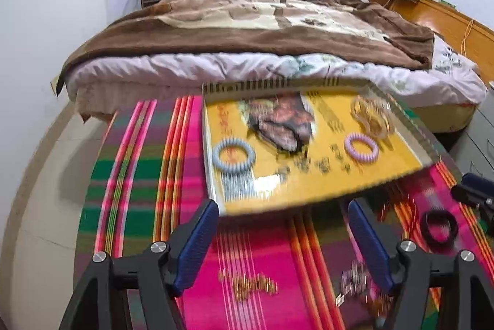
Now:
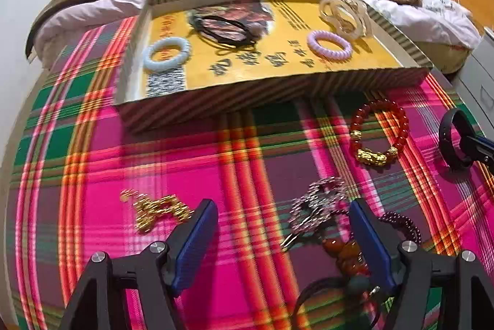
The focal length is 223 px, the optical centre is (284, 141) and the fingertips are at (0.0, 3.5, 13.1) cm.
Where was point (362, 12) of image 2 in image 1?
[386, 112]
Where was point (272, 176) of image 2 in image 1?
[327, 262]
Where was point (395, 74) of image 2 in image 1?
[410, 175]
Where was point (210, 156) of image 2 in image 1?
[285, 248]
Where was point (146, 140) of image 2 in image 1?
[232, 233]
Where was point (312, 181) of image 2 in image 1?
[353, 260]
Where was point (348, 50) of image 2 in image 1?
[375, 152]
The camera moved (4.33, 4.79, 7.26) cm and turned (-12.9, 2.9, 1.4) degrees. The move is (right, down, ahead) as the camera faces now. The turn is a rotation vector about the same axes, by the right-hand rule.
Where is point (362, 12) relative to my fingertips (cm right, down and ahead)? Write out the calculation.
Match in image 1: (386, 112)
Lens distortion: too large to triangulate
Depth by eye ~ 24.1 cm
Right of the camera ~ 10.1 cm
Down from the camera ~ -16.8 cm
From the fingertips = (right, down, depth) - fingertips = (10.1, -16.8, 24.1) - (0.0, 3.5, 13.1) = (10.1, -20.3, 11.0) cm
Would closing now pinch that exact spot? no
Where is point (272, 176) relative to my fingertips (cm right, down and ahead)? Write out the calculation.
Match in image 1: (327, 262)
Lens distortion: too large to triangulate
Depth by eye ~ 14.8 cm
Right of the camera = (x - centre x) * depth / focal length = (272 - 284) * 14.8 / 223 = -0.8 cm
Down from the camera = (y - centre y) * depth / focal length = (176 - 141) * 14.8 / 223 = 2.3 cm
From the fingertips = (right, down, depth) - fingertips = (-0.8, 2.3, 14.8) - (0.0, 3.5, 13.1) = (-0.8, -1.2, 1.7) cm
Would closing now pinch that exact spot? no
